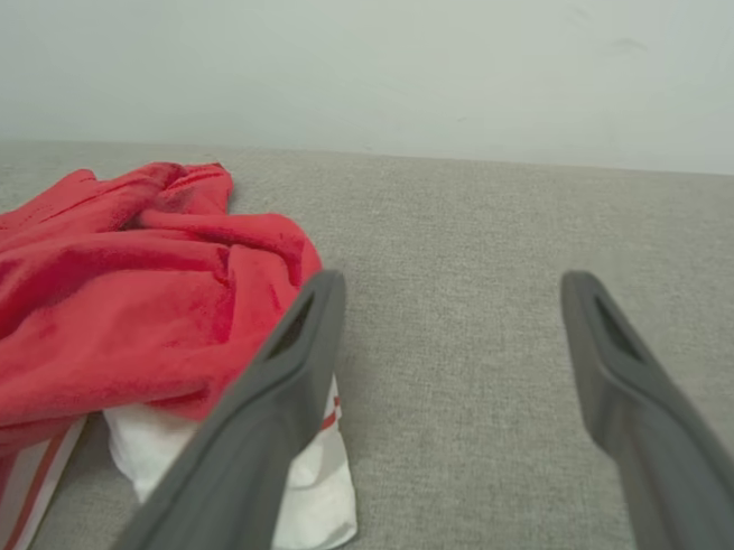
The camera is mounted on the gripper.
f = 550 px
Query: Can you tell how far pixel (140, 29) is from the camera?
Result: 60.7 centimeters
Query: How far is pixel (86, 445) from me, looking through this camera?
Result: 22.3 centimeters
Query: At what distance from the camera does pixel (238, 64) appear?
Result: 60.5 centimeters
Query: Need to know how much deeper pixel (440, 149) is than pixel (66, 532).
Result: 40.8 centimeters
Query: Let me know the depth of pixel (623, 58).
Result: 51.2 centimeters
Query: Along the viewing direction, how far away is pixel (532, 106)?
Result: 55.9 centimeters
